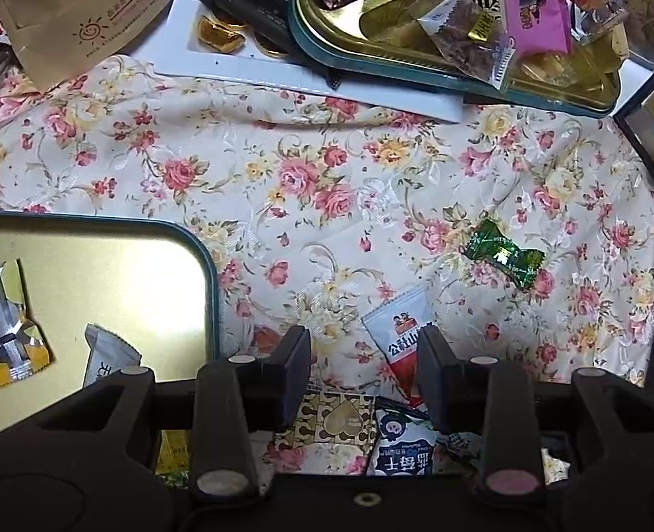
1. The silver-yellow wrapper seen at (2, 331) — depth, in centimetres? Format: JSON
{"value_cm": 25.9}
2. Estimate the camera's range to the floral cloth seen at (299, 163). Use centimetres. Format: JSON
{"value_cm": 32.7}
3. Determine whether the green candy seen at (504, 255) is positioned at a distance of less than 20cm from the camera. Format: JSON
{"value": false}
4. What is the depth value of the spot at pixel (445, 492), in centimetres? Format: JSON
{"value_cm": 6.3}
